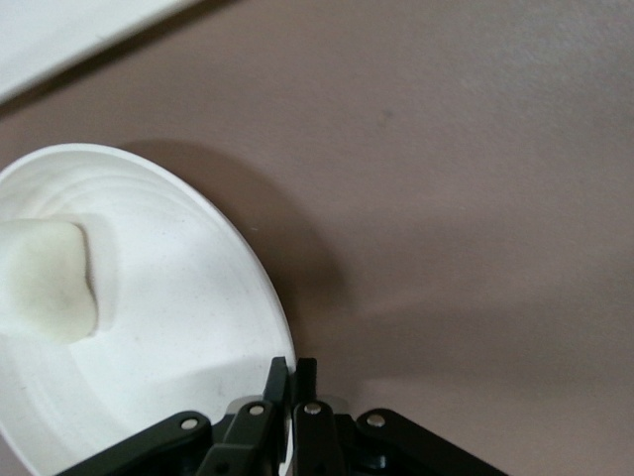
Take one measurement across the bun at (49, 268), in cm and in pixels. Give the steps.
True size ~ 6.3 cm
Edges: (49, 219), (49, 340)
Size in the image = 340 - 219 = 121 px
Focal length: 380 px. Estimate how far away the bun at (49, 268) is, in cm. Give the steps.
Depth = focal length * true size / size in the image = 380 * 6.3 / 121 = 19.8 cm
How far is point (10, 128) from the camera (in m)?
0.201
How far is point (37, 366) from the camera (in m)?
0.219
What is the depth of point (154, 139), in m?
0.177
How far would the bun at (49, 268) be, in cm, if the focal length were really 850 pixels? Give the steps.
Depth = focal length * true size / size in the image = 850 * 6.3 / 121 = 44.3 cm
